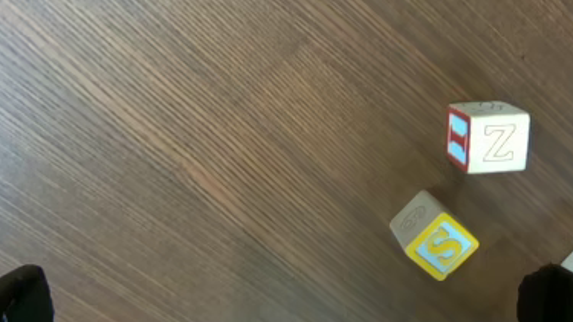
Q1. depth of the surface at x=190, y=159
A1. about 0.266 m

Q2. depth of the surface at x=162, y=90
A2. about 0.254 m

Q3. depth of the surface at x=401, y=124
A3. about 0.268 m

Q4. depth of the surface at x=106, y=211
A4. about 0.273 m

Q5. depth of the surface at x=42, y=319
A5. about 0.096 m

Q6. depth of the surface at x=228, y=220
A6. about 0.279 m

